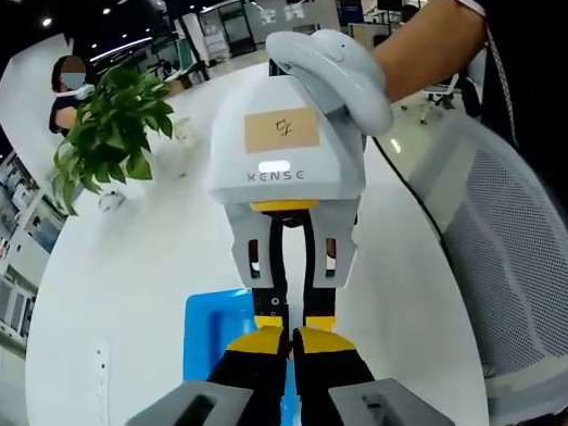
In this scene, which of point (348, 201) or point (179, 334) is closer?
point (348, 201)

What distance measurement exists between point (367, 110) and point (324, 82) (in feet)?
0.06

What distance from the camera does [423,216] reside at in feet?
1.03

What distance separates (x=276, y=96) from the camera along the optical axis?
78 millimetres

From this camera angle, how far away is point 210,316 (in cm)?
28.0

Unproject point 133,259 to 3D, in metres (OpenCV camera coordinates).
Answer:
(-0.319, 0.093, 0.401)

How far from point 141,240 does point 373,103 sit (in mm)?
505

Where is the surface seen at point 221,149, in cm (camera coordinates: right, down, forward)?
(-2.3, -2.3, 7.9)

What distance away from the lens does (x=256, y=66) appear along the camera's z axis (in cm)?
128.1

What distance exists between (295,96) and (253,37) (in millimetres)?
6367

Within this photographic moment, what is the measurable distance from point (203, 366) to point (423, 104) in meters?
2.65

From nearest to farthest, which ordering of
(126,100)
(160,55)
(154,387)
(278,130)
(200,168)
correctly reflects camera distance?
1. (278,130)
2. (154,387)
3. (126,100)
4. (200,168)
5. (160,55)

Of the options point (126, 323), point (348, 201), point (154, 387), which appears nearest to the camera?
point (348, 201)

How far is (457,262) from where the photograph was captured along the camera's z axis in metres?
0.30

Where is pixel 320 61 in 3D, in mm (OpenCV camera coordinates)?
(13, -55, 69)

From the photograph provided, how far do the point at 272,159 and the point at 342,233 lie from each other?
82 millimetres

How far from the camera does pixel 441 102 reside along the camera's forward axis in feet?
5.54

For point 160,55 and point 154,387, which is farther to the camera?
point 160,55

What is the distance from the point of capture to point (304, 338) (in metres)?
0.10

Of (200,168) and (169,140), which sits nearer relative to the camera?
(200,168)

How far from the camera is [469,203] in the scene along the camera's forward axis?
0.909 ft

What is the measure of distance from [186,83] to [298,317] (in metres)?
2.90

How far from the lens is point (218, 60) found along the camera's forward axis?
16.364 ft
